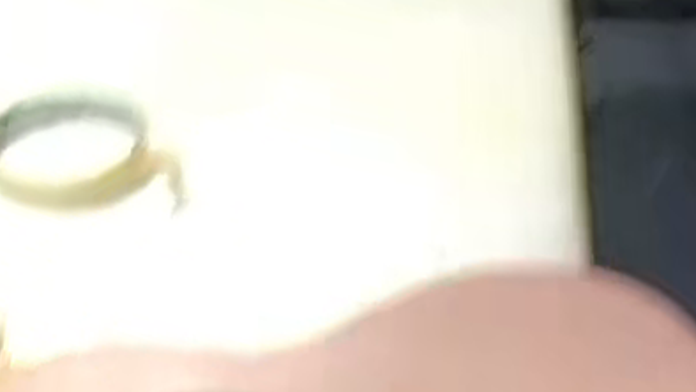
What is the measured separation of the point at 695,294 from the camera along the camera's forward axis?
1971 mm

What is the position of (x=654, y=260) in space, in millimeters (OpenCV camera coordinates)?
(451, 95, 1986)

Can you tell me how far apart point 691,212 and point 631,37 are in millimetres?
332

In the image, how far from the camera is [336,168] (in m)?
0.745

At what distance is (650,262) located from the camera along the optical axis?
198.5 centimetres

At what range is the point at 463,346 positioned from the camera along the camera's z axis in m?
0.499

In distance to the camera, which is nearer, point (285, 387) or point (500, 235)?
point (285, 387)

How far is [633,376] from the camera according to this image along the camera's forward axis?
482 mm

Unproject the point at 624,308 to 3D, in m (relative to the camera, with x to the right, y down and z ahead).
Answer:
(0.104, 0.042, 0.511)

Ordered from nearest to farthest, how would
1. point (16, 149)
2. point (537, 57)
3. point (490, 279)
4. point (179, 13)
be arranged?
point (490, 279)
point (16, 149)
point (537, 57)
point (179, 13)

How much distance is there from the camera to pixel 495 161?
75.6 centimetres

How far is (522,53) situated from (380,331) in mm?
331

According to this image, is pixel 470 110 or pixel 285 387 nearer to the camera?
pixel 285 387

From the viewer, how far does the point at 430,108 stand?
2.522ft

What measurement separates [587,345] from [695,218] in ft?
5.128

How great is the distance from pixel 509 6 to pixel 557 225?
0.486 feet

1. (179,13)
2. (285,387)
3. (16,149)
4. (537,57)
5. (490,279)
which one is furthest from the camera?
(179,13)

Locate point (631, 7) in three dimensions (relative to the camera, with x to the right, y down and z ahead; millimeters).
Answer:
(470, -312, 2239)

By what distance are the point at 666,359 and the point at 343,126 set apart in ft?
1.006

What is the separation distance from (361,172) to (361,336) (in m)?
0.247

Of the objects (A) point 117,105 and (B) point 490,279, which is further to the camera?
(A) point 117,105

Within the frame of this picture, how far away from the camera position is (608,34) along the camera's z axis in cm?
213.4

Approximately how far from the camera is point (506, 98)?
2.539ft
